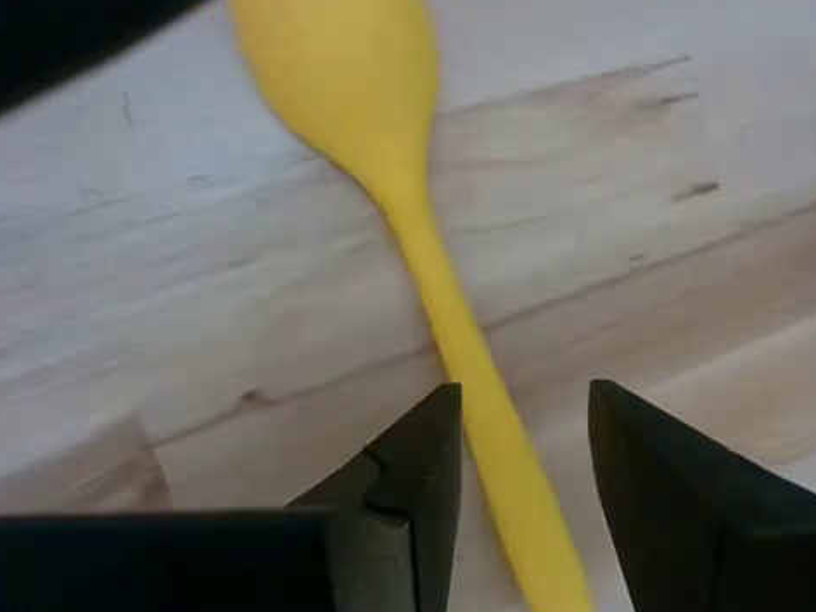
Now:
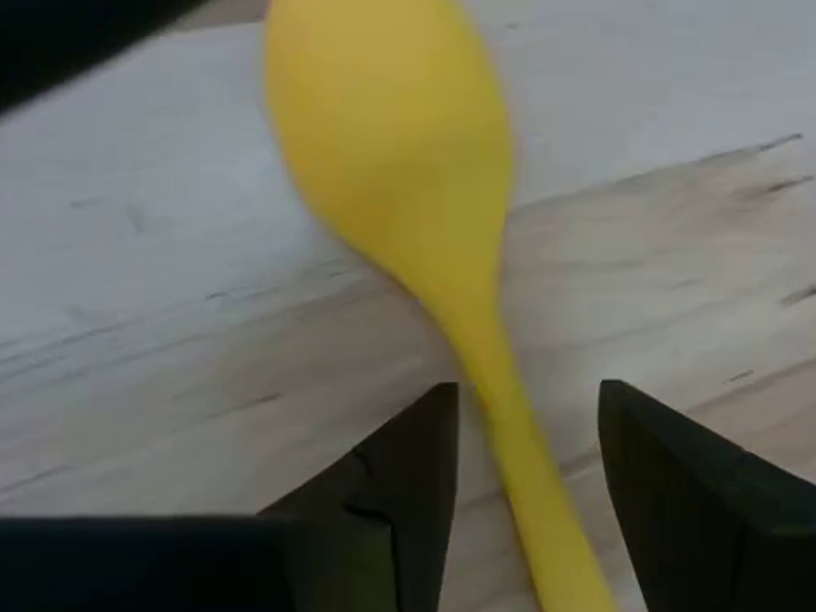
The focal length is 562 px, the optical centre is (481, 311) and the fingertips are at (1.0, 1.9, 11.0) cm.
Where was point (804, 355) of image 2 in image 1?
[692, 243]
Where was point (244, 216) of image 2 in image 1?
[219, 117]
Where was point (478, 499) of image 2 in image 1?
[408, 354]
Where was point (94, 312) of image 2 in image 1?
[100, 189]
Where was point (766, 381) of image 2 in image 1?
[658, 265]
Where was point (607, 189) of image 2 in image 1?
[521, 98]
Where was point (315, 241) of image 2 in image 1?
[277, 136]
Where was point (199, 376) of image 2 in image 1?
[183, 243]
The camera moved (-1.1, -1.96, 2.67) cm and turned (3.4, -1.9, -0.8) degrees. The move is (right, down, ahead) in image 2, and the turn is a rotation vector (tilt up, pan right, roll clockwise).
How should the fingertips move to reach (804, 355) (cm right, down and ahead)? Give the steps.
Same point in image 1: (692, 243)
Lens distortion: small
Corrected for the turn = (692, 243) rotated by (-3.4, 1.9, 0.8) degrees = (713, 279)
Disparity in x = 713 - 804 = -91 px
Pixels from centre = 713 - 481 = 232 px
Depth = (focal length · move right - pixels from centre · move ahead) / disparity = (562 · (-1.1) - 232 · 2.67) / (-91) = (-618.2 - 619.44) / (-91) = -1237.64 / (-91) = 13.6 cm
Right of the camera = (x - centre x) · depth / focal length = (804 - 481) · 13.6 / 562 = 7.8 cm
Down from the camera = (y - centre y) · depth / focal length = (355 - 311) · 13.6 / 562 = 1.1 cm
From the fingertips = (right, down, depth) - fingertips = (7.8, 1.1, 13.6) - (1.0, 1.9, 11.0) = (6.8, -0.8, 2.6) cm
Is that point where the fingertips would close? no
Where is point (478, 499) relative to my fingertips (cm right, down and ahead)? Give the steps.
Same point in image 1: (408, 354)
Lens distortion: small
Corrected for the turn = (408, 354) rotated by (-3.4, 1.9, 0.8) degrees = (426, 387)
Disparity in y = 387 - 499 = -112 px
Pixels from centre = 387 - 311 = 76 px
Depth = (focal length · move down - pixels from centre · move ahead) / disparity = (562 · (-1.96) - 76 · 2.67) / (-112) = (-1101.52 - 202.92) / (-112) = -1304.44 / (-112) = 11.6 cm
Right of the camera = (x - centre x) · depth / focal length = (478 - 481) · 11.6 / 562 = -0.1 cm
Down from the camera = (y - centre y) · depth / focal length = (499 - 311) · 11.6 / 562 = 3.9 cm
From the fingertips = (right, down, depth) - fingertips = (-0.1, 3.9, 11.6) - (1.0, 1.9, 11.0) = (-1.1, 2.0, 0.6) cm
Is that point where the fingertips would close? no
